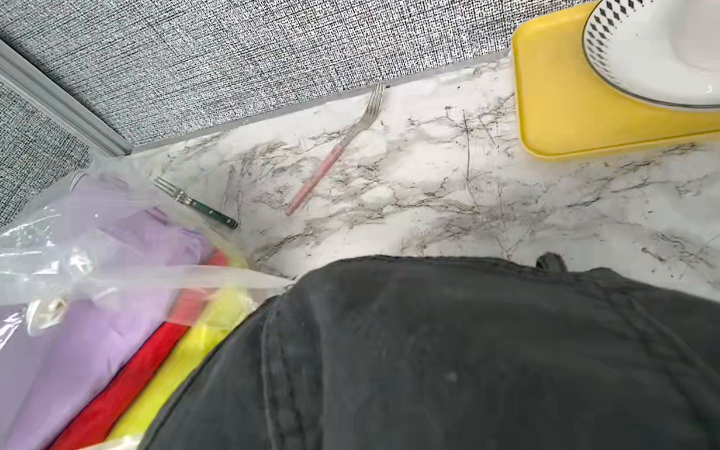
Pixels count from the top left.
Given 20 cm, is the surface at (464, 111) nearer the camera than that?
(a) Yes
(b) No
=> b
Find which of the surface at (400, 217) and the surface at (608, 221) lies farther from the camera.
(a) the surface at (608, 221)
(b) the surface at (400, 217)
=> b
whether the surface at (59, 137) is farther from the viewer than the surface at (371, 153)
(a) No
(b) Yes
=> b
In this picture, how far from the camera is the surface at (407, 394)?
(a) 6.6 cm
(b) 9.5 cm
=> b
please estimate depth for the surface at (139, 132)
(a) 79.2 cm
(b) 46.8 cm
(c) 227.1 cm
(d) 134.1 cm
=> a
